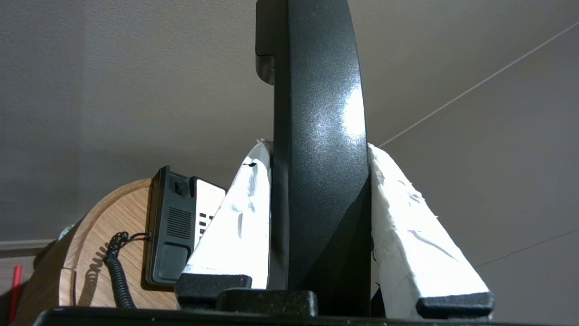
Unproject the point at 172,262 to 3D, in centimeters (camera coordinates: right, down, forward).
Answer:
(-19.5, 15.2, 47.6)

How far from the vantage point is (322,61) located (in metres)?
0.118

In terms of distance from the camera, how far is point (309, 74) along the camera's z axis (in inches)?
4.51

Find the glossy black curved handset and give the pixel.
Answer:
(319, 150)

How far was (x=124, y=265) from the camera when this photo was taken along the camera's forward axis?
439mm

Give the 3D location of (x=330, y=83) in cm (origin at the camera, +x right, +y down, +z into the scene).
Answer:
(1.5, -3.4, 11.6)

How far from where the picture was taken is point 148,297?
444mm

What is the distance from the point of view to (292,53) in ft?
0.379

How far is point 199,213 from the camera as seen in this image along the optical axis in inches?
21.97

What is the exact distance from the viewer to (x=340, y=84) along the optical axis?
0.384 feet

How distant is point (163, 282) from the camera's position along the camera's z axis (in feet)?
1.472
